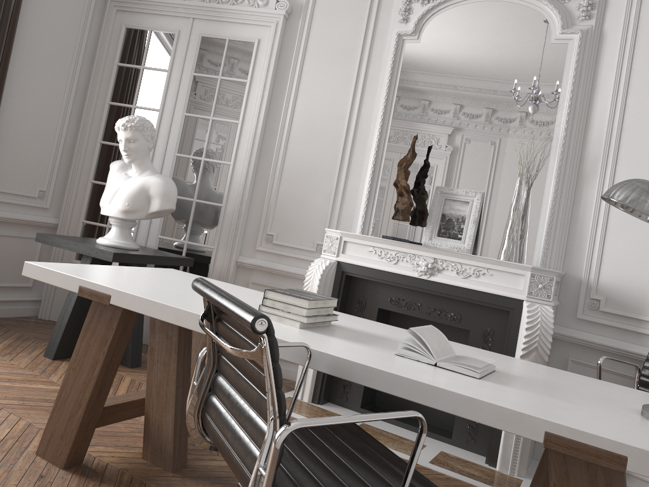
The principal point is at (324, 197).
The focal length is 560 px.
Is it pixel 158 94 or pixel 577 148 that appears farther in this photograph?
pixel 158 94

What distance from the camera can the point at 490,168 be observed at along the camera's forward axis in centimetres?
374

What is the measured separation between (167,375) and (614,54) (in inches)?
126

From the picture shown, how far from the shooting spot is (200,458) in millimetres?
2533

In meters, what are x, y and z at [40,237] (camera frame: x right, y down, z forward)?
(-1.91, 0.26, 3.76)

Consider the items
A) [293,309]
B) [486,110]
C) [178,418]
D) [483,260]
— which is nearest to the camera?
[293,309]

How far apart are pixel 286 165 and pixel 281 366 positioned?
59.4 inches

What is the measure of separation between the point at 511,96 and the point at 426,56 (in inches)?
27.4

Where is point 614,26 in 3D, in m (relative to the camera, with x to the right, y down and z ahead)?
(1.83, -1.08, 3.54)

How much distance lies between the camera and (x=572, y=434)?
1345mm

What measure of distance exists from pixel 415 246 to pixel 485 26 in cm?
165

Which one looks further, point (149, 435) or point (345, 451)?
point (149, 435)

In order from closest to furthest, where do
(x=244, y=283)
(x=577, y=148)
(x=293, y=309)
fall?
(x=293, y=309) → (x=577, y=148) → (x=244, y=283)

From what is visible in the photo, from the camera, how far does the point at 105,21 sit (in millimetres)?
4712

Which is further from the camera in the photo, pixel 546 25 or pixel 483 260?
pixel 546 25

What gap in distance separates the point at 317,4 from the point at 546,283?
2716 millimetres

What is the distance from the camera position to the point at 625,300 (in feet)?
10.6

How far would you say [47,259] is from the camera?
466cm

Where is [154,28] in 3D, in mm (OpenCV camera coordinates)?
(-1399, -1400, 4621)

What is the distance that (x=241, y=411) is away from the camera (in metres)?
1.26

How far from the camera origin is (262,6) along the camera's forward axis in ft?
14.6

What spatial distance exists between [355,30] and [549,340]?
265cm

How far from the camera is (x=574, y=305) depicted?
11.2 feet
